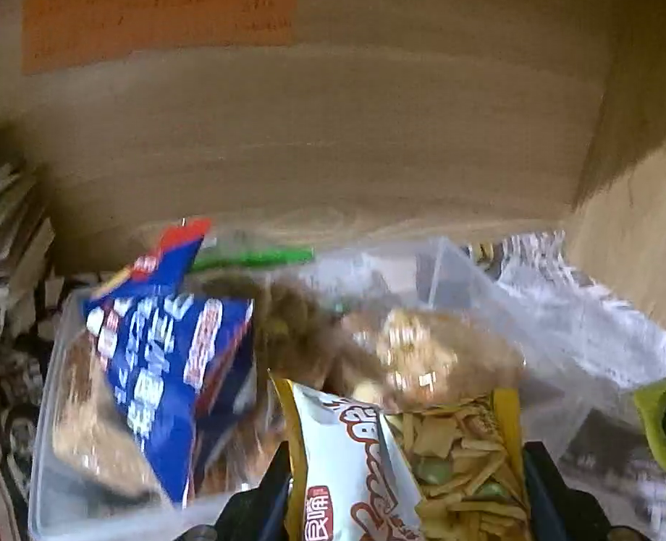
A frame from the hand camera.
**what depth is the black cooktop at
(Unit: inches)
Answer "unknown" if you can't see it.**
unknown

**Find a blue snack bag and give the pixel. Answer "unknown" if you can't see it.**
(169, 370)

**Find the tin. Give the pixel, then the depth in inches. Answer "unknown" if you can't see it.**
unknown

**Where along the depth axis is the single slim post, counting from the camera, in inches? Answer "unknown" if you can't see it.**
unknown

